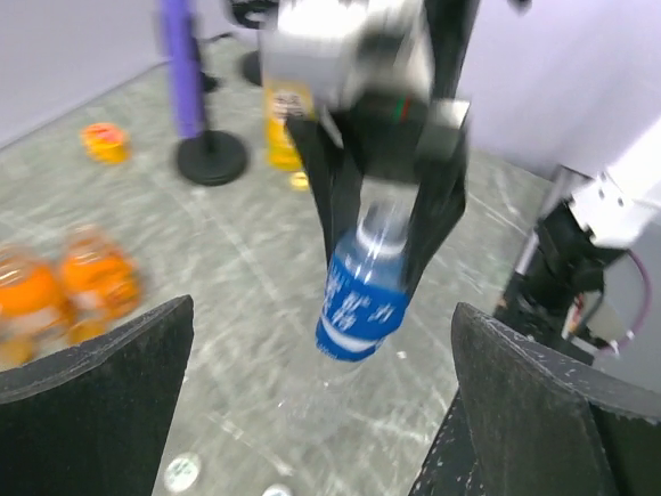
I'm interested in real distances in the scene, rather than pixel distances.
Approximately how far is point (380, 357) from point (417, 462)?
117 mm

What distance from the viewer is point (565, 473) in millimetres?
71

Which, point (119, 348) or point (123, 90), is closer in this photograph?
point (119, 348)

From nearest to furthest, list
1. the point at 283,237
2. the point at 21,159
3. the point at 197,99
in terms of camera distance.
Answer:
the point at 197,99, the point at 283,237, the point at 21,159

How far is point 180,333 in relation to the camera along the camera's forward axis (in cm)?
13.6

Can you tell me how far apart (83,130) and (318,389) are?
55.2 centimetres

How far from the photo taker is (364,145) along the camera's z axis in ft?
0.826

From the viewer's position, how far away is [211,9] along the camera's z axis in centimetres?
88.3

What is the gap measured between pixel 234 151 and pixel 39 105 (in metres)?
0.314

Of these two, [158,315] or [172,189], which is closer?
[158,315]

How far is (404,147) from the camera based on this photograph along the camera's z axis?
241 mm

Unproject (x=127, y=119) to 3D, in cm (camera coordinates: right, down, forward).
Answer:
(-33.2, -21.0, 73.4)

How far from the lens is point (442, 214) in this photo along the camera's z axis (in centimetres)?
26.3

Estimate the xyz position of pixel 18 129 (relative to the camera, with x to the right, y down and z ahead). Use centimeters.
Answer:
(-47.7, -18.1, 68.9)

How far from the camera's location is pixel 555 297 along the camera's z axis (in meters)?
0.537

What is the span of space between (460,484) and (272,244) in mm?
356

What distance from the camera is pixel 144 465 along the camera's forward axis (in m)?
0.112

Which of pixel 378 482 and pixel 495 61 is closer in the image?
pixel 378 482

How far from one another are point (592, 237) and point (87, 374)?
480 mm

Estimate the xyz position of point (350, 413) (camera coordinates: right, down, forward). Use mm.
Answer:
(21, 175, 468)

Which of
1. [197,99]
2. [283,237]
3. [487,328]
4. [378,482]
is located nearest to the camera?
[487,328]

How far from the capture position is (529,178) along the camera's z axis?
0.734 meters

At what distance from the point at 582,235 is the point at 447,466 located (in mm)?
274
